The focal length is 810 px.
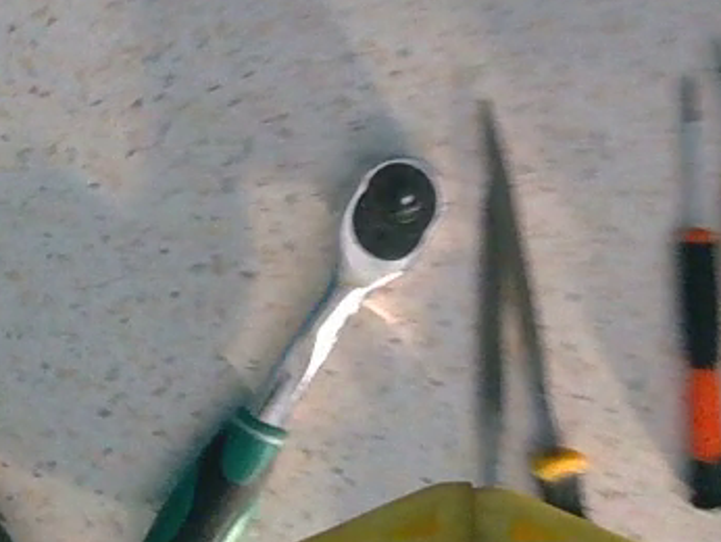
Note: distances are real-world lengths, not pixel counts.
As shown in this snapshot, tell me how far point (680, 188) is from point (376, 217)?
0.343ft

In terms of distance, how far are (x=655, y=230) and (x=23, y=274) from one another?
0.192 meters

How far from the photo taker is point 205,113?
0.778 feet

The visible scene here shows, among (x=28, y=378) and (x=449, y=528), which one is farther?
(x=28, y=378)

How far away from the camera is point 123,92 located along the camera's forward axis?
234 millimetres

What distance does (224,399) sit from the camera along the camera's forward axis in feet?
0.817

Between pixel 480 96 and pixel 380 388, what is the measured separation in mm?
95

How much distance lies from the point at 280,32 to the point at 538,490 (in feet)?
0.546

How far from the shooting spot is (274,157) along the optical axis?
0.241m

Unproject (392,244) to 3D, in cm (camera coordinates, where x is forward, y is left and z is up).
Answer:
(23.8, -1.0, 0.8)

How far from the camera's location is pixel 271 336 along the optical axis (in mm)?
249

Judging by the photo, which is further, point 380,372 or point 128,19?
point 380,372

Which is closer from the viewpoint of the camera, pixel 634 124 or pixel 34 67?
pixel 34 67

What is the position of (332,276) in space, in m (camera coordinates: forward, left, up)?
(0.248, 0.008, -0.001)

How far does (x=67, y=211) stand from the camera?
236mm

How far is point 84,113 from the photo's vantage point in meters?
0.233

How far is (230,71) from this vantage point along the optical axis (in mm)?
237

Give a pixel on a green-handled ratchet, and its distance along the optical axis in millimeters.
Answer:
[284, 403], 251 millimeters
